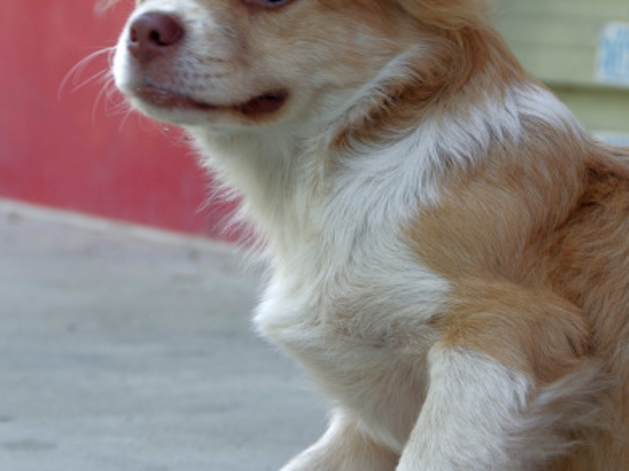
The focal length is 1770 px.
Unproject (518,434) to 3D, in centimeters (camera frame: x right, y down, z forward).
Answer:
(30, 29, 258)

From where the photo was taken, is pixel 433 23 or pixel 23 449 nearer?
pixel 433 23

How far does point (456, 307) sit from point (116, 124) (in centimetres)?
496

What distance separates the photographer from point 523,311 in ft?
8.68

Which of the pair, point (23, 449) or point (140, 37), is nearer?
point (140, 37)

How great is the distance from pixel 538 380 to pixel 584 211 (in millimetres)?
328

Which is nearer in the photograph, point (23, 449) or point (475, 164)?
point (475, 164)

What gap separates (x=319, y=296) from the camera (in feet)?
9.22

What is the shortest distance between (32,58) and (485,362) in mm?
5621

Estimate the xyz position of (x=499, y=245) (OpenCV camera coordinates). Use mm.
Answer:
(284, 15, 2710)

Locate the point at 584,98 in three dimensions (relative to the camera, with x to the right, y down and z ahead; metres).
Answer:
(1.01, -0.51, 6.58)

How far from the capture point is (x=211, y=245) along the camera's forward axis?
7.13 metres

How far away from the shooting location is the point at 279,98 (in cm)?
289

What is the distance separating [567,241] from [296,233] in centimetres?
46

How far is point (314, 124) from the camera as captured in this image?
9.58 feet

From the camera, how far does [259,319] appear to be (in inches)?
116

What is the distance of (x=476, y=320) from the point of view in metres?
2.64

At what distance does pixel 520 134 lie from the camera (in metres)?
2.81

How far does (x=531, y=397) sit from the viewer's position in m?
2.59

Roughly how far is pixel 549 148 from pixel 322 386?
1.78ft

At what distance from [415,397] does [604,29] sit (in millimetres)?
3902
